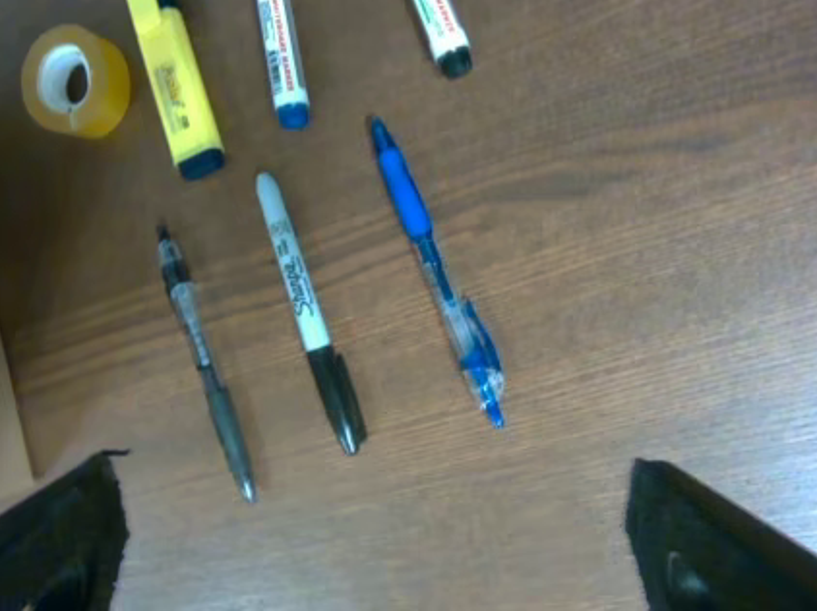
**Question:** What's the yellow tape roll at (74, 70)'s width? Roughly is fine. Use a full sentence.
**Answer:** The real-world width of the yellow tape roll at (74, 70) is close to 6cm.

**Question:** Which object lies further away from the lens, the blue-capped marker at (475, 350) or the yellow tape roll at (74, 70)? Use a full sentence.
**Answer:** Ranking the blue-capped marker at (475, 350) and the yellow tape roll at (74, 70) by depth, the farther comes out as the yellow tape roll.

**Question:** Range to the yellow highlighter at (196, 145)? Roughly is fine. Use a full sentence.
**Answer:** The depth of the yellow highlighter at (196, 145) is 30cm.

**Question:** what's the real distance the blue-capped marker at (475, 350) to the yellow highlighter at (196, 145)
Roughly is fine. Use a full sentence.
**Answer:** The real-world distance between the blue-capped marker at (475, 350) and the yellow highlighter at (196, 145) is approximately 16cm.

